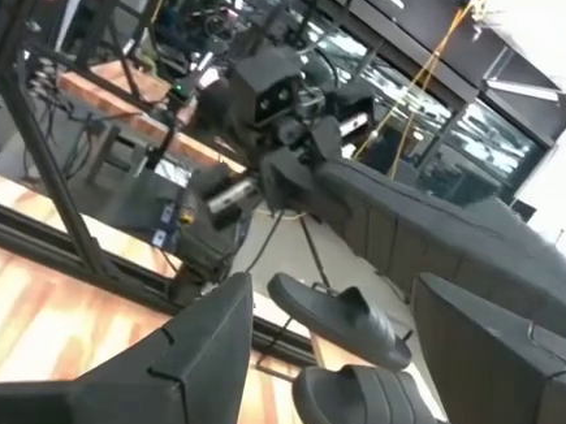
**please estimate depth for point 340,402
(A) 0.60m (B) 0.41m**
(B) 0.41m

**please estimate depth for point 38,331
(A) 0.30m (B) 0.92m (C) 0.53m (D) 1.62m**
(C) 0.53m

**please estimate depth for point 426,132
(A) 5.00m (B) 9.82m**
(A) 5.00m

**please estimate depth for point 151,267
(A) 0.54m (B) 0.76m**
(B) 0.76m

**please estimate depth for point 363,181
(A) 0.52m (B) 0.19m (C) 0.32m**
(C) 0.32m

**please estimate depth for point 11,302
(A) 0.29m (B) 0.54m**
(B) 0.54m

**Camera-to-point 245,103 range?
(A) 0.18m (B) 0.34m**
(B) 0.34m

